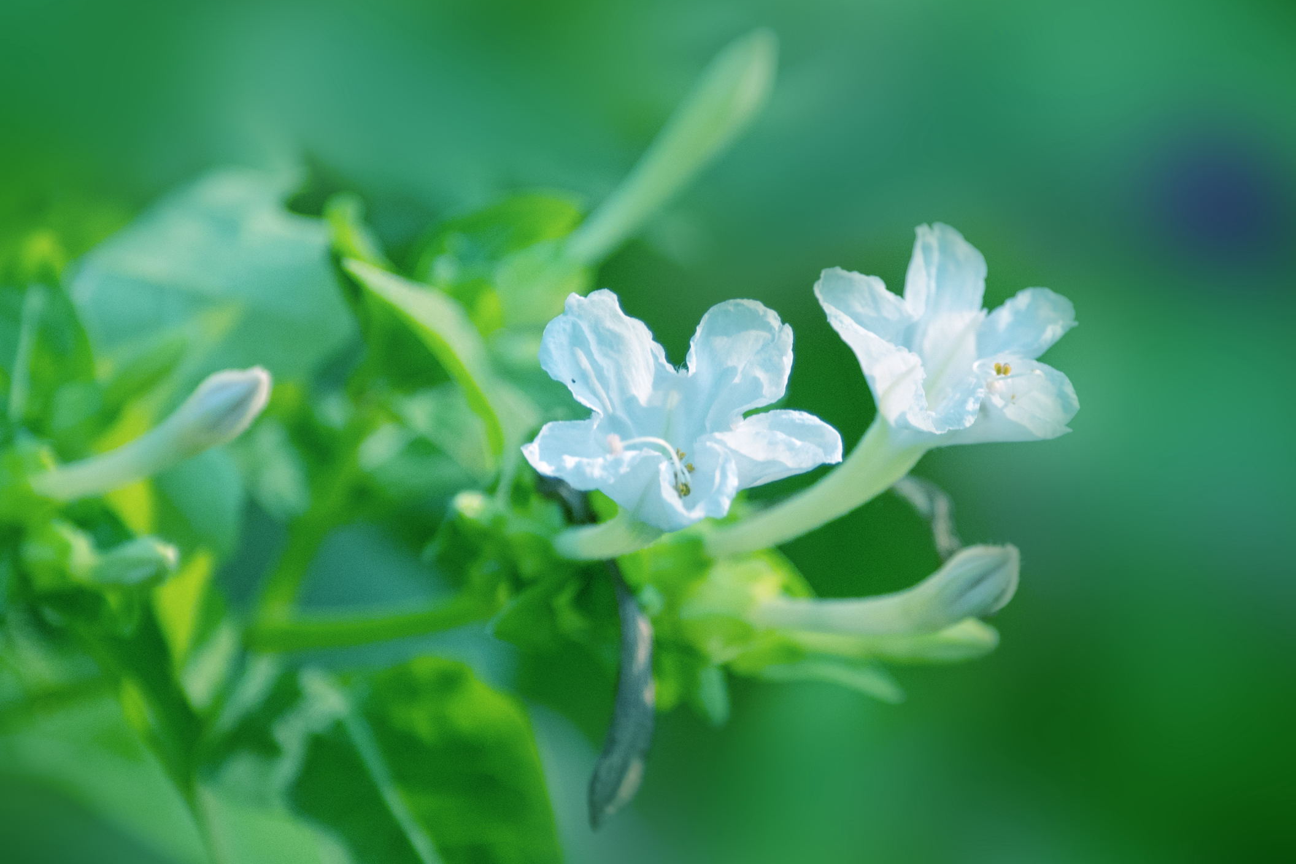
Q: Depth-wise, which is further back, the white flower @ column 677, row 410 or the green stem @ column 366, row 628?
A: It would be the green stem.
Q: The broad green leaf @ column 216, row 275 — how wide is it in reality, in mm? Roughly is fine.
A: 32 mm
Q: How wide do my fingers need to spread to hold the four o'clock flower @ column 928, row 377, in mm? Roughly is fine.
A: Looks like 22 mm.
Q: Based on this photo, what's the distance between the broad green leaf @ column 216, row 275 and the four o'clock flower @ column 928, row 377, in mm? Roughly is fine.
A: ~102 mm
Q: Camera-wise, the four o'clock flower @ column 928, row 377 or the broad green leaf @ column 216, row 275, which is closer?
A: Closer: the four o'clock flower
